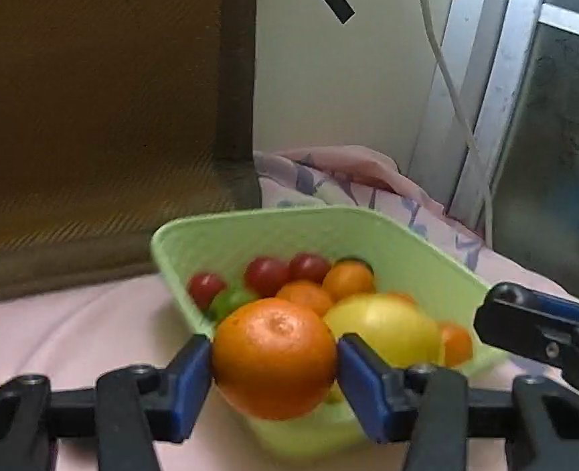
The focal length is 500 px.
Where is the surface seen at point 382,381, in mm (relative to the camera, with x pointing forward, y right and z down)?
(111, 22, 34)

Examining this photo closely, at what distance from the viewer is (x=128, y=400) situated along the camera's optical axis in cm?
8.7

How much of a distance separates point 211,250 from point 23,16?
0.676 ft

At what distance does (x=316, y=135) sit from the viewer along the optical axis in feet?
1.640

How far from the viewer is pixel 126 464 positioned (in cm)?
6.6

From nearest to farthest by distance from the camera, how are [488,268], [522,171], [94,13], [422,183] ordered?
[94,13], [488,268], [522,171], [422,183]

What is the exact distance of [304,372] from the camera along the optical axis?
13.5 centimetres

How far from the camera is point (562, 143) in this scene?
0.499m

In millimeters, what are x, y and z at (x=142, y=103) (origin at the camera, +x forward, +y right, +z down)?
(358, -112, -100)

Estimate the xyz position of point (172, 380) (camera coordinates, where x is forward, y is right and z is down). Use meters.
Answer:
(0.106, -0.026, 0.033)

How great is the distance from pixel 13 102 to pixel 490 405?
1.108 feet

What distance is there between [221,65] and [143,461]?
1.176 ft

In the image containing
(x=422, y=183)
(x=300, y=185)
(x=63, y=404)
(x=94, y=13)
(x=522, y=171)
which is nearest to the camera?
(x=63, y=404)

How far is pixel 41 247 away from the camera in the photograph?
12.63 inches

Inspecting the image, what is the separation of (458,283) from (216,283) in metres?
0.150

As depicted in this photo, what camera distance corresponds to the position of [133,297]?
1.005ft

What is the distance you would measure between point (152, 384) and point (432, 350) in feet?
0.522

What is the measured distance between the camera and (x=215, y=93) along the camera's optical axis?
1.281 ft

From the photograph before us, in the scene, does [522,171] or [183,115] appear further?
[522,171]

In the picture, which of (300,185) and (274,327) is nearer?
(274,327)

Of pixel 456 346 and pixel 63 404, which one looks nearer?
pixel 63 404

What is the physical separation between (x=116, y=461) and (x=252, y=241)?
266 mm

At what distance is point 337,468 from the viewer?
0.217 metres
